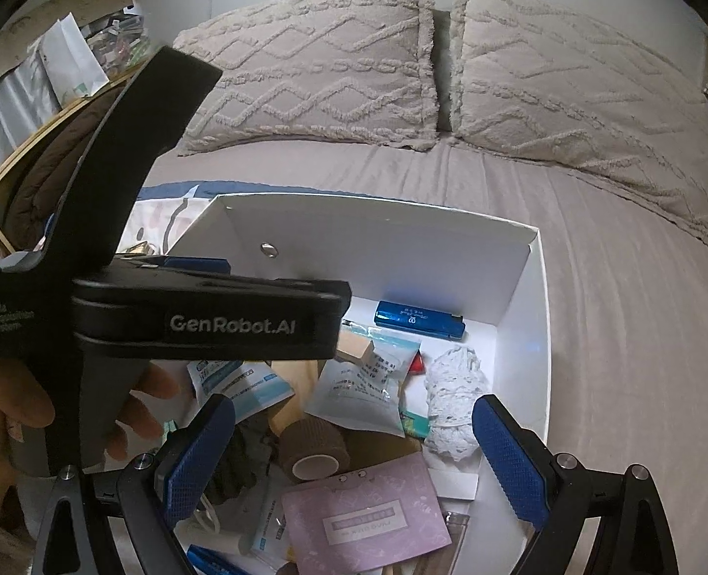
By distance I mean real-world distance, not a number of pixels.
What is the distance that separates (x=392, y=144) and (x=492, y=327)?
428 mm

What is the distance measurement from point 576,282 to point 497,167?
0.27 meters

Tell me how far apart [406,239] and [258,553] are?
0.25 metres

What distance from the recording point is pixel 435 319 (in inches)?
10.10

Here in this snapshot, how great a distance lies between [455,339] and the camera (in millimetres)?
251

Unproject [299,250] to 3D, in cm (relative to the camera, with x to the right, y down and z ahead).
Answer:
(-4.9, -3.3, 27.1)

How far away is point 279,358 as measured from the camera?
0.270 feet

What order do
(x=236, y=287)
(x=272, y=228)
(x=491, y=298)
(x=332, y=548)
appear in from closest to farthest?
(x=236, y=287) < (x=332, y=548) < (x=491, y=298) < (x=272, y=228)

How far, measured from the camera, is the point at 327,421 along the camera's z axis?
17.7 centimetres

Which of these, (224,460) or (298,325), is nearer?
(298,325)

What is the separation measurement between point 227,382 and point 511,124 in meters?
0.56

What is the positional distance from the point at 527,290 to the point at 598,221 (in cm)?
34.0

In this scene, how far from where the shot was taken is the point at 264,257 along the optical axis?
295 mm

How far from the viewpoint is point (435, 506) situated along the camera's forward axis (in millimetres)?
139

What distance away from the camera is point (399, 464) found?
16.2cm

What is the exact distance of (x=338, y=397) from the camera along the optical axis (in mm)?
192

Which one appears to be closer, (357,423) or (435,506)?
(435,506)

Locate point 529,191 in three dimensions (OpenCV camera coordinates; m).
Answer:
(0.275, -0.158, 0.406)

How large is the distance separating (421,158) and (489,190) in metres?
0.14

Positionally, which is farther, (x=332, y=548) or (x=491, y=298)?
(x=491, y=298)

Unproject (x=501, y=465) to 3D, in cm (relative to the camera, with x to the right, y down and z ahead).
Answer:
(4.9, 5.7, 7.8)

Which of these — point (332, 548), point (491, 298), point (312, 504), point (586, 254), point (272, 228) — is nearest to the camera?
point (332, 548)

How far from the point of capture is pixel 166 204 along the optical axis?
41.1cm
